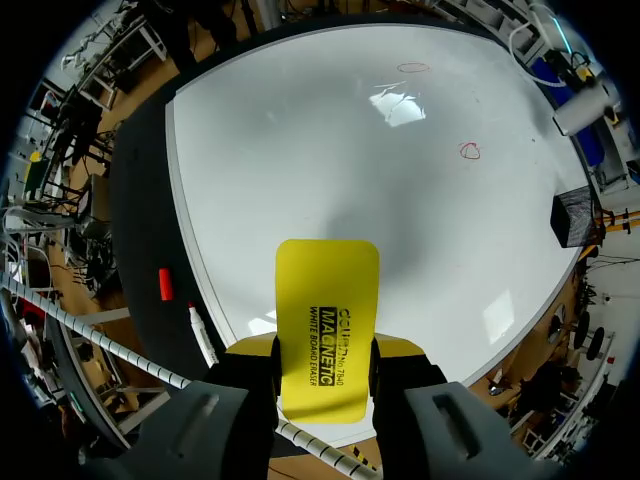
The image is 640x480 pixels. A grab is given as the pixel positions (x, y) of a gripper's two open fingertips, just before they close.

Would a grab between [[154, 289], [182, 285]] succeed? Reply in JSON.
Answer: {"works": true}

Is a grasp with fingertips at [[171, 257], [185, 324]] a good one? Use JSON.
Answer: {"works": false, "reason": "misses"}

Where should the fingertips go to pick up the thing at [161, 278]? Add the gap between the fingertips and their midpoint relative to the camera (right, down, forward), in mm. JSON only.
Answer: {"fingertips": [[153, 284], [182, 285]], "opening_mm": 57, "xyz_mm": [-192, 49, 200]}

